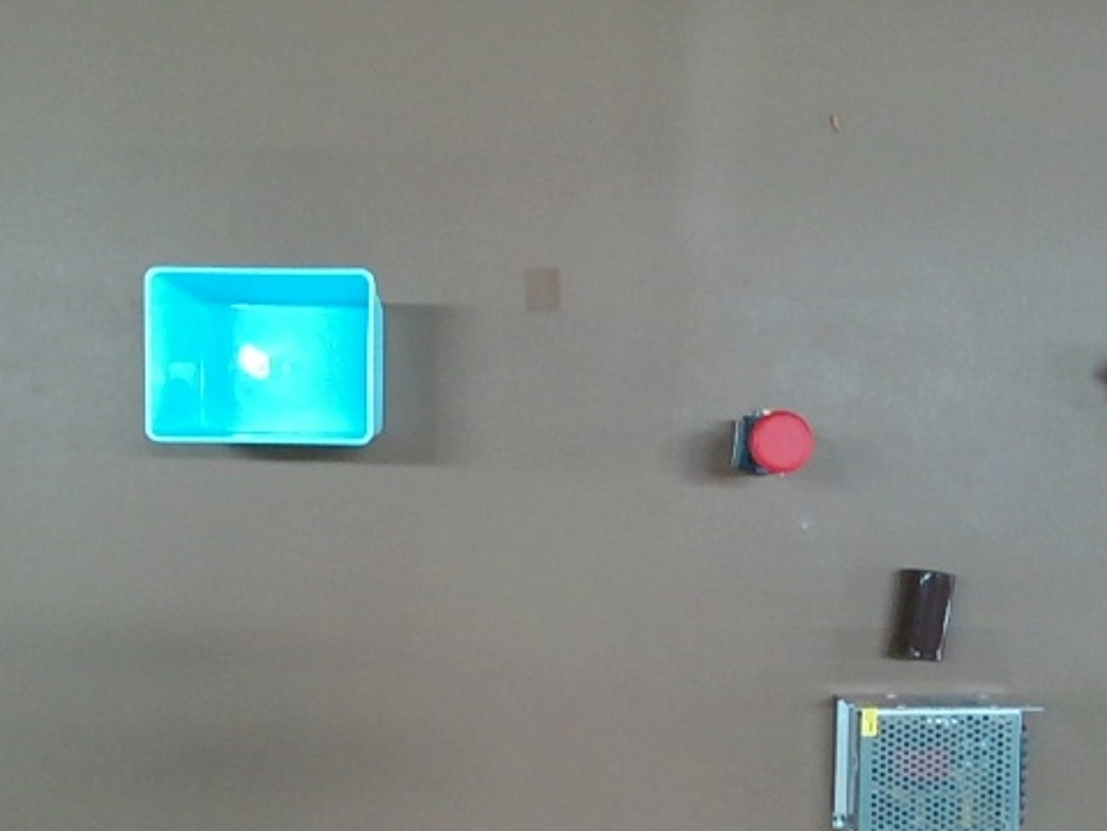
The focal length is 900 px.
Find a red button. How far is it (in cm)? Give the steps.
Pixel: (780, 442)
Edges: (748, 443), (812, 443)
Apparent size = 812 - 748 = 64 px
True size ≈ 3.9 cm
Depth = focal length × true size / apparent size = 900 × 3.9 / 64 = 54.8 cm
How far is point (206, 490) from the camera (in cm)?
62.9
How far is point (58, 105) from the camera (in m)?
0.61
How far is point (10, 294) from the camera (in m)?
0.62
